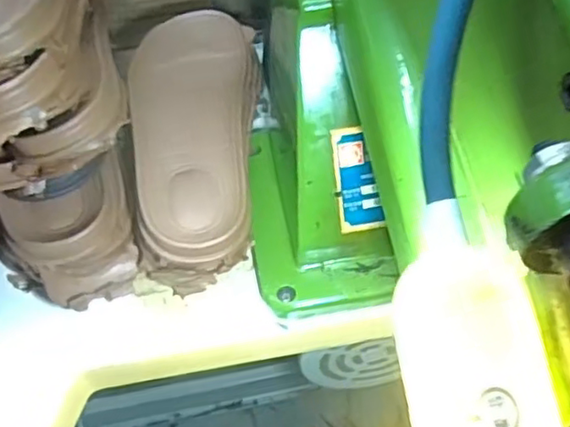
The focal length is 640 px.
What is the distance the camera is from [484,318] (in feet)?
0.492

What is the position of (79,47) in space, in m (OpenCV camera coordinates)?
(-0.131, -0.105, 0.406)

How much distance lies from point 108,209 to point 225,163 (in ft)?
0.289

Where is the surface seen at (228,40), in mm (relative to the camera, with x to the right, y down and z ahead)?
(-51, -154, 567)

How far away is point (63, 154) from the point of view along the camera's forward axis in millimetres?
389

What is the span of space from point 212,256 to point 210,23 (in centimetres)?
25.2

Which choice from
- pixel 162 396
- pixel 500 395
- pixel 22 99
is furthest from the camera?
pixel 162 396

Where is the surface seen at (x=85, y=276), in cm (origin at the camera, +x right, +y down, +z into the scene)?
(-14.4, 4.6, 46.1)

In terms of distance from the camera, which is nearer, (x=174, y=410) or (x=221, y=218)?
(x=221, y=218)

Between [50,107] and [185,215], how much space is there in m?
0.122

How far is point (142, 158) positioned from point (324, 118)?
0.446 feet

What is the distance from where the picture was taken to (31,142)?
0.386 m

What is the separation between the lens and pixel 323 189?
44.9 centimetres

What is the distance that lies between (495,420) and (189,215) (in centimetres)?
32.5

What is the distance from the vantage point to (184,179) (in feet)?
1.502

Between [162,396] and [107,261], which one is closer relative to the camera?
[107,261]

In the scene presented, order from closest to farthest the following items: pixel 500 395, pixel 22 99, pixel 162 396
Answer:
pixel 500 395 → pixel 22 99 → pixel 162 396

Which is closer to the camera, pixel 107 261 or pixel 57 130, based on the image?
pixel 57 130

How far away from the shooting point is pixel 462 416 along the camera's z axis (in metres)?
0.144

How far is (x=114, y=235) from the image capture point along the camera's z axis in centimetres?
44.9

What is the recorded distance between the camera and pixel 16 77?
353 mm

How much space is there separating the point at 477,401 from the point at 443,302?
0.077 feet

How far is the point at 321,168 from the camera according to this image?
44.4 cm
